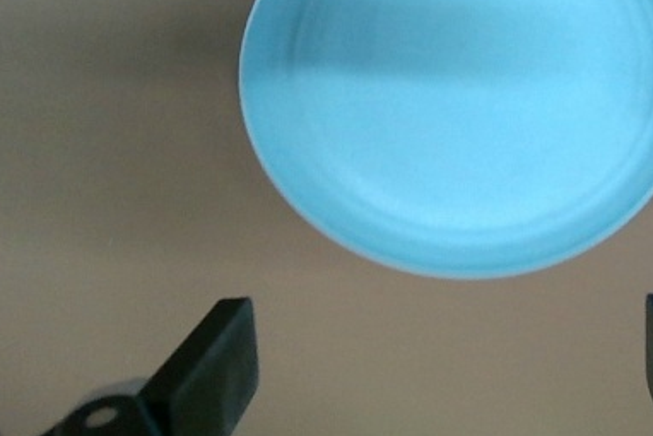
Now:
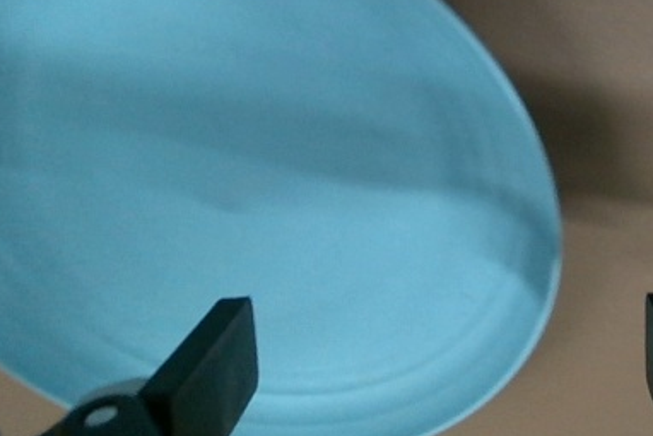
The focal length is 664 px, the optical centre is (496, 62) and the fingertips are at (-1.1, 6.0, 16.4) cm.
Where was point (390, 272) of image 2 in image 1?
[567, 134]
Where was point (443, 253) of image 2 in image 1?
[603, 115]
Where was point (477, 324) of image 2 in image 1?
[628, 161]
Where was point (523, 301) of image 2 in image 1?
out of view
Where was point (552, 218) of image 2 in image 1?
out of view
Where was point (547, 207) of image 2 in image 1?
out of view
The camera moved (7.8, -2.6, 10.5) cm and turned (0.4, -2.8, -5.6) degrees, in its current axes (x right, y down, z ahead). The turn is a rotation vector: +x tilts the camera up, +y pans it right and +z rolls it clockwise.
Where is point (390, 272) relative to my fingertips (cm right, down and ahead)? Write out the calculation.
In image 1: (567, 134)
Lens distortion: small
With the camera's turn undone = (567, 134) rotated by (-0.4, 2.8, 5.6) degrees = (592, 147)
Disparity in x = 592 − 390 = 202 px
Pixels from centre = 592 − 496 = 96 px
Depth = (focal length × move right − pixels from centre × move ahead) ÷ disparity = (664 × 7.8 − 96 × 10.5) ÷ 202 = (5179.2 − 1008) ÷ 202 = 4171.2 ÷ 202 = 20.6 cm
Right of the camera = (x − centre x) × depth ÷ focal length = (390 − 496) × 20.6 ÷ 664 = -3.3 cm
Down from the camera = (y − centre y) × depth ÷ focal length = (272 − 62) × 20.6 ÷ 664 = 6.5 cm
Offset = (right, down, depth) − fingertips = (-3.3, 6.5, 20.6) − (-1.1, 6.0, 16.4) = (-2.2, 0.5, 4.2) cm
If I closed now, would that point be between the fingertips? no
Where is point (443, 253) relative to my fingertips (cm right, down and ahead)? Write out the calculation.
In image 1: (603, 115)
Lens distortion: small
With the camera's turn undone = (603, 115) rotated by (-0.4, 2.8, 5.6) degrees = (631, 132)
Disparity in x = 631 − 443 = 188 px
Pixels from centre = 631 − 496 = 135 px
Depth = (focal length × move right − pixels from centre × move ahead) ÷ disparity = (664 × 7.8 − 135 × 10.5) ÷ 188 = (5179.2 − 1417.5) ÷ 188 = 3761.7 ÷ 188 = 20.0 cm
Right of the camera = (x − centre x) × depth ÷ focal length = (443 − 496) × 20.0 ÷ 664 = -1.6 cm
Down from the camera = (y − centre y) × depth ÷ focal length = (253 − 62) × 20.0 ÷ 664 = 5.8 cm
Offset = (right, down, depth) − fingertips = (-1.6, 5.8, 20.0) − (-1.1, 6.0, 16.4) = (-0.5, -0.2, 3.6) cm
If I closed now, would that point be between the fingertips? no
